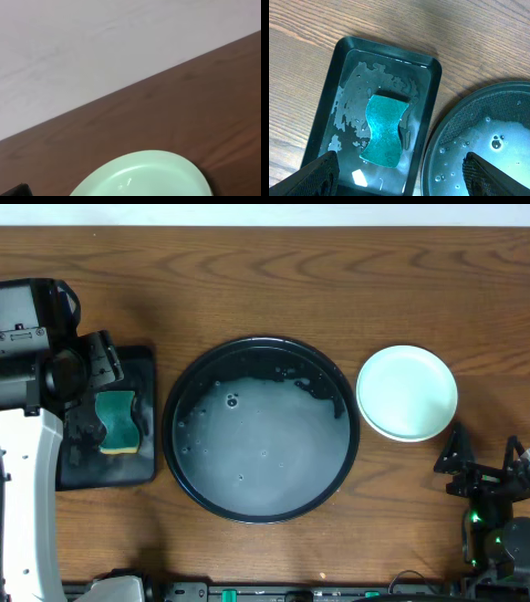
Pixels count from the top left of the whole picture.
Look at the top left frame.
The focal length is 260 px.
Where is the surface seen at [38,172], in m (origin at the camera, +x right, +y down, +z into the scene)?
(-0.165, 0.135, 0.477)

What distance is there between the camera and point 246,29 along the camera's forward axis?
1.936 feet

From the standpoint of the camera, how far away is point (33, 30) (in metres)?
0.575

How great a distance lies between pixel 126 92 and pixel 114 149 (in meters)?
0.208

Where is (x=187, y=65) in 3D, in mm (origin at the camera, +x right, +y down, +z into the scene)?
(135, -77, 596)

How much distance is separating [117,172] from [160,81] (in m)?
0.287

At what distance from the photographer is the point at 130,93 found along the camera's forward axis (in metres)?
0.596

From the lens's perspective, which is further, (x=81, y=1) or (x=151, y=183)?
(x=81, y=1)

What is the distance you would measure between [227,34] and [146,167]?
41.3 cm

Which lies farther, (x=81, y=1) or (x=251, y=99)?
(x=81, y=1)

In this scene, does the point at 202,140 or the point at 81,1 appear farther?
the point at 81,1

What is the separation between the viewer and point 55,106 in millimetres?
658

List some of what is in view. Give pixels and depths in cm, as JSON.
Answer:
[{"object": "white wall", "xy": [100, 20], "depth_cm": 57.1}]

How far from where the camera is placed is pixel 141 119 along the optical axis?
48.2 centimetres

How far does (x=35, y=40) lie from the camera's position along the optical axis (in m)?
0.586

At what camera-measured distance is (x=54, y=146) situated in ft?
1.746

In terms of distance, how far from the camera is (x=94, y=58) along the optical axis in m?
0.607

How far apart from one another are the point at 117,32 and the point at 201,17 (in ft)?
0.631
